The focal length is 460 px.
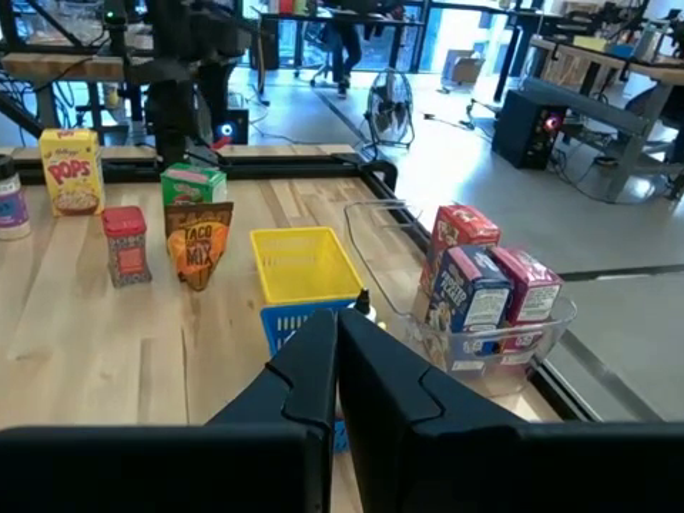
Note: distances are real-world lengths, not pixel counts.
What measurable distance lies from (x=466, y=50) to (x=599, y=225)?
9.643 ft

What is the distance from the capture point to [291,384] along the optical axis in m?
0.07

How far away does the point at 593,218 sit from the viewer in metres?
2.92

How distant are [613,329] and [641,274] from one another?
1.964ft

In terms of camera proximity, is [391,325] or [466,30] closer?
[391,325]

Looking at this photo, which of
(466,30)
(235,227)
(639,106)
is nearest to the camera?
(235,227)

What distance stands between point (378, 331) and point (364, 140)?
333.3 centimetres

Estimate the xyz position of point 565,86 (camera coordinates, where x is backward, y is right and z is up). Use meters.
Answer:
(-3.439, 1.578, 1.211)

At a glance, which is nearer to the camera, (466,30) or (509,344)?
(509,344)

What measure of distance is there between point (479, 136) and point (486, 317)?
3.90 m

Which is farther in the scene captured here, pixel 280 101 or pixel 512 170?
pixel 280 101

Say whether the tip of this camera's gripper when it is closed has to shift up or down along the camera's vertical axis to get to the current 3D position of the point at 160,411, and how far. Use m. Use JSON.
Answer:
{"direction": "down", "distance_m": 0.124}

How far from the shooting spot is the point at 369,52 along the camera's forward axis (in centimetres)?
445.1

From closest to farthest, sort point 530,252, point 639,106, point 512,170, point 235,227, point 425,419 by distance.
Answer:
point 425,419
point 235,227
point 530,252
point 639,106
point 512,170

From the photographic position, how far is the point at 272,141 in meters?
3.07

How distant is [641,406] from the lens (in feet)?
5.49

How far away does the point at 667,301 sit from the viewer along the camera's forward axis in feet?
7.44

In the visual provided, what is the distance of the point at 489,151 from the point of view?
12.218ft

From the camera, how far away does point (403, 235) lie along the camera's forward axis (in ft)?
2.50

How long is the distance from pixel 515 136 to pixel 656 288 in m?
1.44

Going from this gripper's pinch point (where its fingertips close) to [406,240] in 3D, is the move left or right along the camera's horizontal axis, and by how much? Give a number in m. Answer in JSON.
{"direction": "right", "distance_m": 0.100}

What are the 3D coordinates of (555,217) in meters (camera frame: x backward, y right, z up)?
(-2.867, 1.255, 0.232)

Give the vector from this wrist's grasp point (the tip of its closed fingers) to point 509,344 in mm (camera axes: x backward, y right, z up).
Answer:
(-352, 159, -66)

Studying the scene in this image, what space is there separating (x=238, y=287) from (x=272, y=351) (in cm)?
16.8

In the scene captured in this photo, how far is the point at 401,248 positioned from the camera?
2.387 feet

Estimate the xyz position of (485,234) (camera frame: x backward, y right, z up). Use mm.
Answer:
(-523, 155, 24)

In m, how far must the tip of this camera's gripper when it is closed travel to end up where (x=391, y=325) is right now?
0.46
